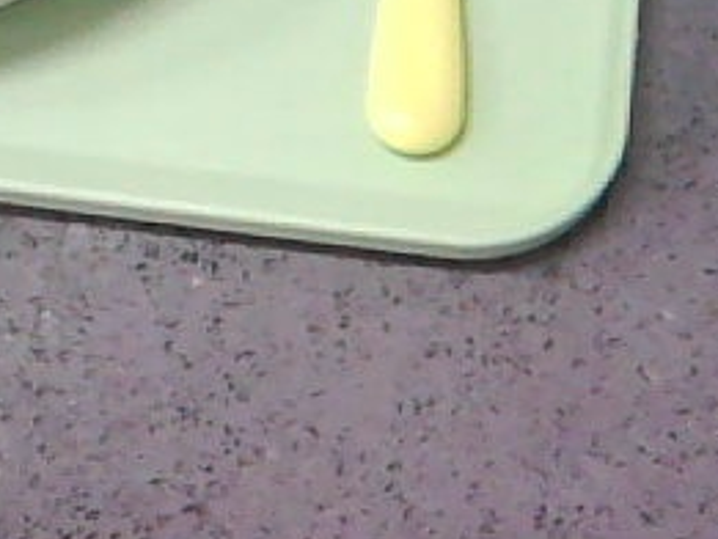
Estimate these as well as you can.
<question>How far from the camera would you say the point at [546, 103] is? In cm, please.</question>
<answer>about 31.2 centimeters</answer>
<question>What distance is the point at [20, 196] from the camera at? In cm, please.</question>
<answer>about 29.9 centimeters</answer>
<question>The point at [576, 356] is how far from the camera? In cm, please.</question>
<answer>about 28.2 centimeters</answer>
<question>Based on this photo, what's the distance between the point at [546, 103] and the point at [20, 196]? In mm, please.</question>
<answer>about 119 millimeters</answer>
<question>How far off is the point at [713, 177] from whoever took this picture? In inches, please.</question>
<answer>about 12.0 inches</answer>
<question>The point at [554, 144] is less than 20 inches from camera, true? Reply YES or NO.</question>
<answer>YES</answer>
